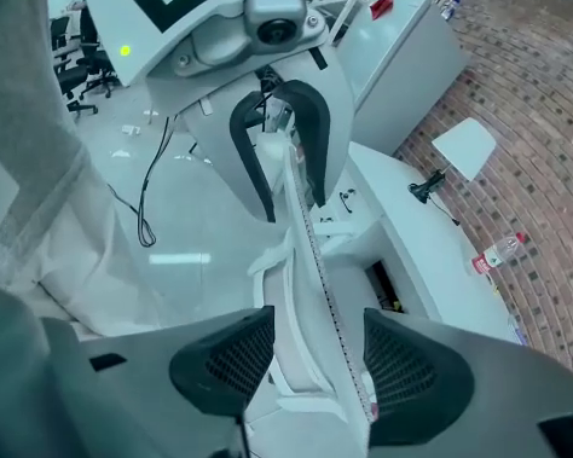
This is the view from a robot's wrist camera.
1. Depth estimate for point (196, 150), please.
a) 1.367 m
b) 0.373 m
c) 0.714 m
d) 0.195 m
a
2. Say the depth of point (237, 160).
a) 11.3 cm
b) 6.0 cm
a
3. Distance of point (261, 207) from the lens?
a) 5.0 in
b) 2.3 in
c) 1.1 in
a
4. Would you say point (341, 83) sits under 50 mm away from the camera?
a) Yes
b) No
b
